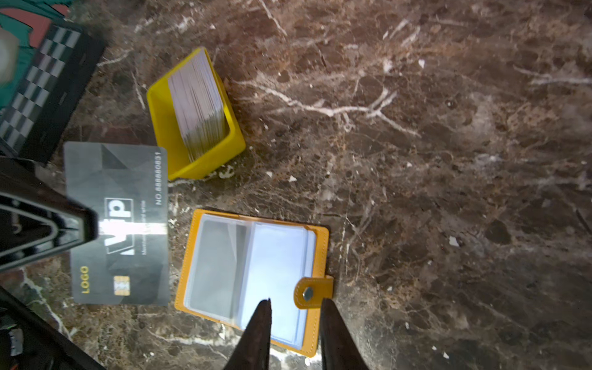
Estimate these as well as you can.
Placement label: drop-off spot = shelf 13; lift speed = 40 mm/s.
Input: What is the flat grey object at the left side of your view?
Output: It is a VIP card with a gold chip design on it.
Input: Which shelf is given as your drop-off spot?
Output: The drop-off spot is shelf 13.
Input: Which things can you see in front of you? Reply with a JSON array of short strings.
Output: ["grey VIP card", "yellow box of cards", "shallow holder with an orange-yellow rim", "black gripper parts", "checkered item", "brown marbled surface"]
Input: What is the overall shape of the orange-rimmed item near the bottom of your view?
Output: Roughly rectangular
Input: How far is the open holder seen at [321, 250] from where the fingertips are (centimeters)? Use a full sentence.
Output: Measured from the fingertips, the open holder seen at [321, 250] is 10.2 centimeters away.
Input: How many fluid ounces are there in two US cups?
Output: There are 16 US fluid ounces in two US cups.
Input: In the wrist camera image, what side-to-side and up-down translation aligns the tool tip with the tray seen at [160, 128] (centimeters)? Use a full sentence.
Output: To aim the arm at the tray seen at [160, 128], jog it 15.8 centimeters left and 3.9 centimeters up.
